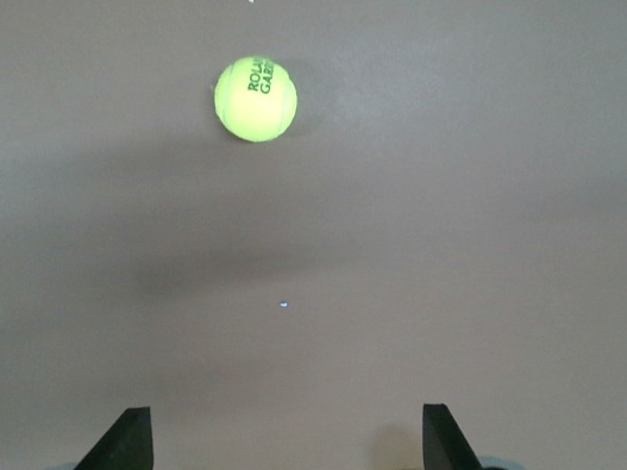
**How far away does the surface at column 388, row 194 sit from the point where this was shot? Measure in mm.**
446 mm.

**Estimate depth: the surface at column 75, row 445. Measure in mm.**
493 mm.

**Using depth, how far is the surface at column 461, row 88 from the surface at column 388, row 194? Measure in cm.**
11.7 cm.

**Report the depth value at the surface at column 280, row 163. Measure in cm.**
43.4 cm.

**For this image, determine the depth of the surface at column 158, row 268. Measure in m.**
0.451 m.

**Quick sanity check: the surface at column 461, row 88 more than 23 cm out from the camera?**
Yes.

